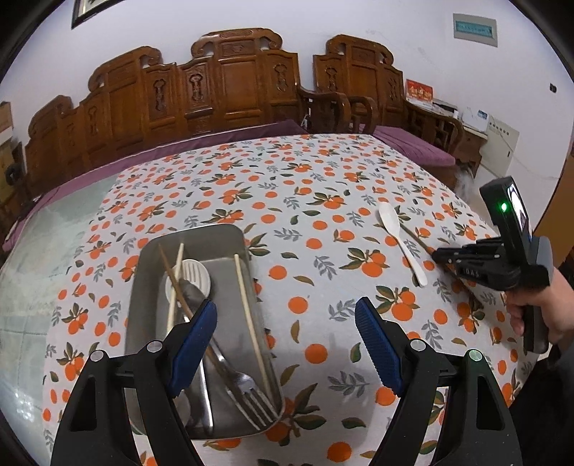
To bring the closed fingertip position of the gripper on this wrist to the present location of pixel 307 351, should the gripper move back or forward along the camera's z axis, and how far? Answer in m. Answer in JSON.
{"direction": "forward", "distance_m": 0.060}

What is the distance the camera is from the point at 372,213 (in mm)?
344

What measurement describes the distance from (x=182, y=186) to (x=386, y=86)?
1.52 meters

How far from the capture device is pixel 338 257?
0.28 metres

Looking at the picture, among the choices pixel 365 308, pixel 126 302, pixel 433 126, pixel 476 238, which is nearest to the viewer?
pixel 365 308

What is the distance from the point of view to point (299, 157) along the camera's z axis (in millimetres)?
504

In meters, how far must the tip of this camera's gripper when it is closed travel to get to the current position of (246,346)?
0.10

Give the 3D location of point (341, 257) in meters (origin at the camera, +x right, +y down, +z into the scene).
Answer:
(0.070, 0.017, 0.276)

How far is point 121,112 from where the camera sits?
0.84m

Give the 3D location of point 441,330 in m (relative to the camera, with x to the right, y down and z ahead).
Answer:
(0.179, 0.099, 0.193)

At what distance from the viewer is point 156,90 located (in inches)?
33.78

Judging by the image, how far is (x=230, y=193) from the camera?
1.256 ft

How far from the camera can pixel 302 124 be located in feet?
3.47

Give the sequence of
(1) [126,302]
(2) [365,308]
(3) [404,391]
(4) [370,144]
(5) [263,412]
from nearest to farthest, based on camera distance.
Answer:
(3) [404,391] < (2) [365,308] < (5) [263,412] < (1) [126,302] < (4) [370,144]

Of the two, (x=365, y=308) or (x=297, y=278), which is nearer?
(x=365, y=308)

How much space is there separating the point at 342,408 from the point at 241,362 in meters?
0.10

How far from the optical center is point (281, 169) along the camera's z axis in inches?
17.88

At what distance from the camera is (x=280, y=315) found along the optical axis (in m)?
0.22

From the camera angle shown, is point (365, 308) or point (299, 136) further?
point (299, 136)

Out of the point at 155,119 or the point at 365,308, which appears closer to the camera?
the point at 365,308

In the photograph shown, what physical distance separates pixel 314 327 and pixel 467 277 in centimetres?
18.5

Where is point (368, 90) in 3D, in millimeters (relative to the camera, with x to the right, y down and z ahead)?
(550, -1028, 1135)

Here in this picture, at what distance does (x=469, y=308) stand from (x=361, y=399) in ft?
0.63

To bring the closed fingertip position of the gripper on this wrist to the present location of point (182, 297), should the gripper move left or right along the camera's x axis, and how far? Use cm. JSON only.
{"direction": "left", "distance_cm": 9.9}

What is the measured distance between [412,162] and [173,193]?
0.62 m

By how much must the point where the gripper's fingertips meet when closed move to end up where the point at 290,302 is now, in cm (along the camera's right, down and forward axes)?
(0.4, 2.8, 9.9)

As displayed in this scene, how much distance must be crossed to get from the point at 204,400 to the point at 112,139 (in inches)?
56.85
